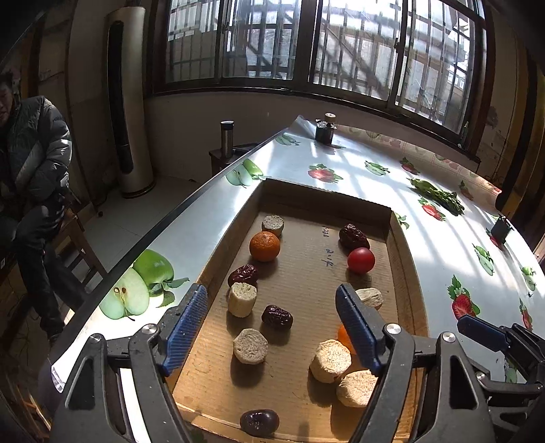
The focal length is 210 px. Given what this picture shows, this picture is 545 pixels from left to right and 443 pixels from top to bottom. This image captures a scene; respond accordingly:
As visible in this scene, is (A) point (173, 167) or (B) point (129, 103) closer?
(B) point (129, 103)

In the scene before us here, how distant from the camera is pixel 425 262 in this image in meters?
0.247

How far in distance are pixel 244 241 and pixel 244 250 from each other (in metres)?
0.015

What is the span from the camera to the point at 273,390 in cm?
12.9

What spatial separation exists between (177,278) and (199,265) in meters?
0.028

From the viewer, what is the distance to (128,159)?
1356mm

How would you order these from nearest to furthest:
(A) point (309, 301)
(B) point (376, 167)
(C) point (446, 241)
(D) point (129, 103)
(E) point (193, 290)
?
(E) point (193, 290), (A) point (309, 301), (C) point (446, 241), (B) point (376, 167), (D) point (129, 103)

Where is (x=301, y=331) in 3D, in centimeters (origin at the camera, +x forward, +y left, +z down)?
(17.0, -2.7, 9.1)

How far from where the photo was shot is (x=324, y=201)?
296 millimetres

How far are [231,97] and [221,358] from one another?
59.02 inches

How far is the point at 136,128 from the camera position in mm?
1302

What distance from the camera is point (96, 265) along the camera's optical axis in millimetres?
857

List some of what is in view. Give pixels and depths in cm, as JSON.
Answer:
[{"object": "tomato", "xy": [361, 260], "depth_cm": 21.1}, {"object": "pale cut chunk", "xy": [242, 299], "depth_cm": 16.6}, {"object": "red date", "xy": [243, 274], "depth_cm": 19.2}, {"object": "cardboard tray", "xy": [247, 214], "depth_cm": 26.2}, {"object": "desk", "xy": [443, 245], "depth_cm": 27.9}, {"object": "mandarin", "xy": [265, 246], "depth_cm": 21.5}]

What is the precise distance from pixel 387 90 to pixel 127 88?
186.5 centimetres

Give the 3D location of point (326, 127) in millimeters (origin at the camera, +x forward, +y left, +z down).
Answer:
(571, -168, -310)

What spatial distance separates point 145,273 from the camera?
18.3 cm

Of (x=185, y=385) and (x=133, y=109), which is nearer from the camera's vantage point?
(x=185, y=385)

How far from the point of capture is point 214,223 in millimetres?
260
